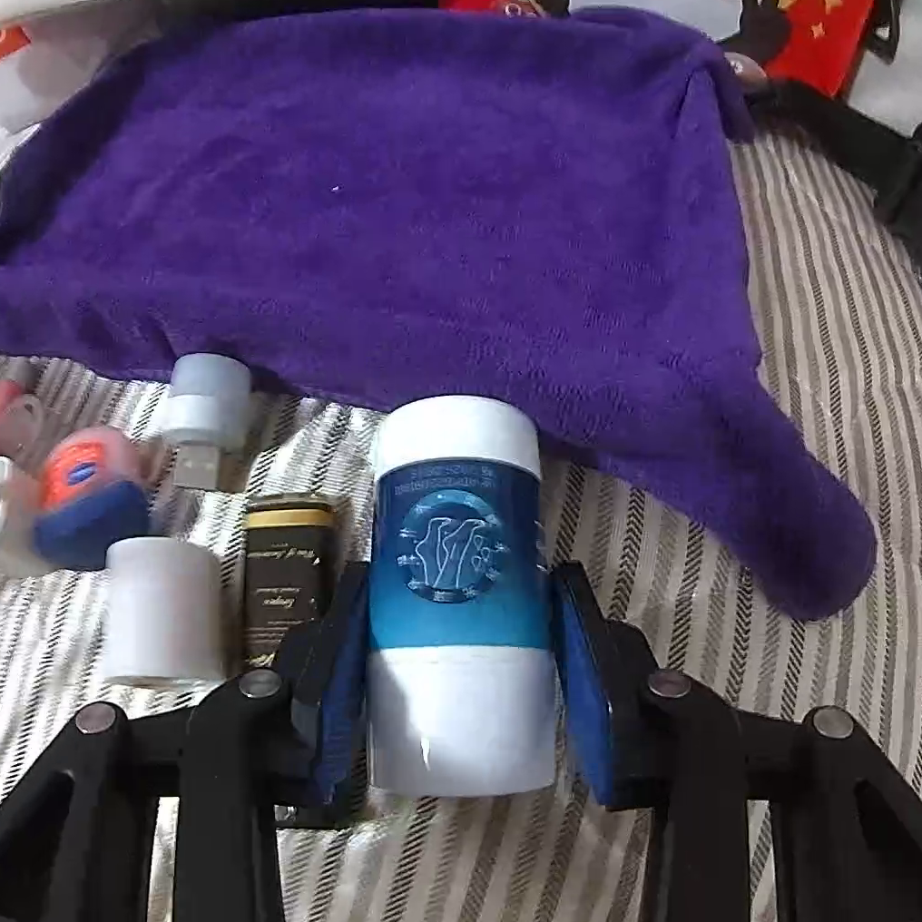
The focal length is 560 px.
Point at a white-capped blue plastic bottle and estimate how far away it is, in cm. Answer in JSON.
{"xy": [460, 665], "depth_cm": 8.7}
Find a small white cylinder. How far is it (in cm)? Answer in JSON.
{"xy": [168, 632], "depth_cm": 9.9}
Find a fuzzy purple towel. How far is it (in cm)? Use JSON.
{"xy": [385, 210], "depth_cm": 18.4}
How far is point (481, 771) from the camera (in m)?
0.08
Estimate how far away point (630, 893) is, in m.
0.09
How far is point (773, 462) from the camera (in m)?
0.10
